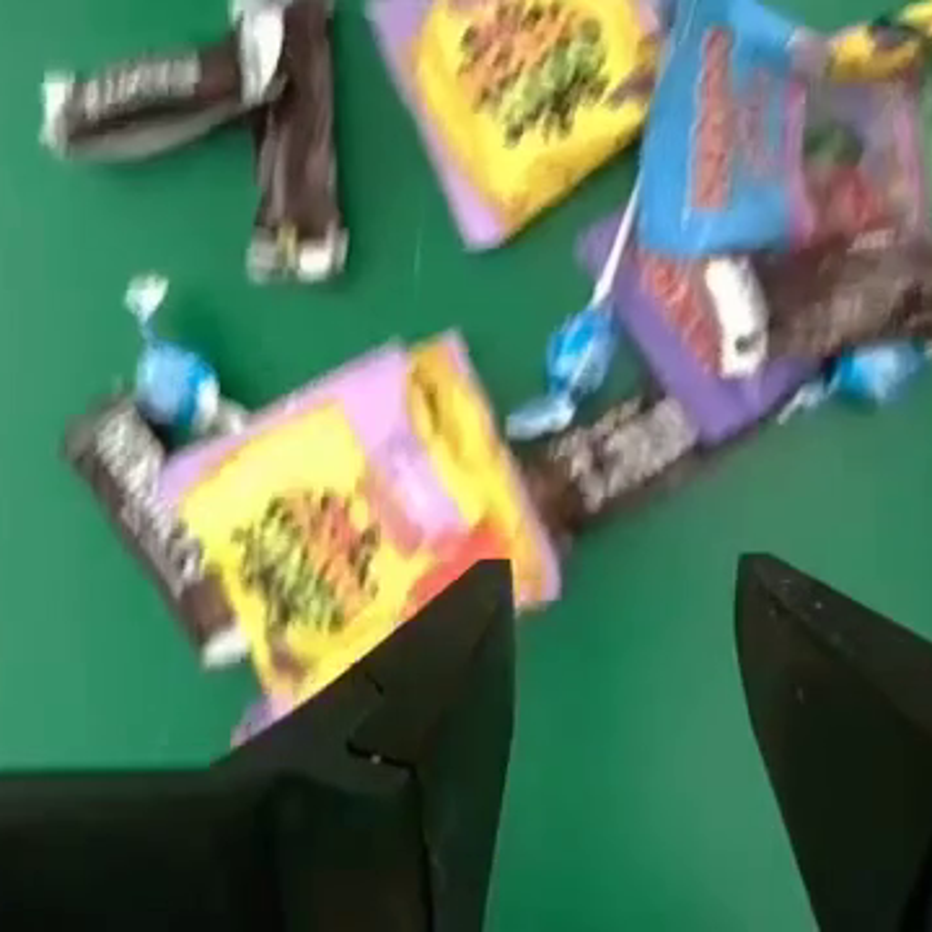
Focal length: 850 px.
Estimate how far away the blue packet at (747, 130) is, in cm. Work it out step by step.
Real span ≈ 4.2 cm
Endpoints: (648, 125), (803, 134)
Span in the image = sqrt((803 - 648)^2 + (134 - 125)^2) = 155 px
Distance = focal length * real span / span in the image = 850 * 4.2 / 155 = 23.0 cm
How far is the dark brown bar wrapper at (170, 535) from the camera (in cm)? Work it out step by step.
Real span ≈ 8.3 cm
Endpoints: (88, 412), (245, 646)
Span in the image = sqrt((245 - 88)^2 + (646 - 412)^2) = 282 px
Distance = focal length * real span / span in the image = 850 * 8.3 / 282 = 25.0 cm
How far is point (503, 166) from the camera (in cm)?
23.7
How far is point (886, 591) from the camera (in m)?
0.24
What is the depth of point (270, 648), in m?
0.23
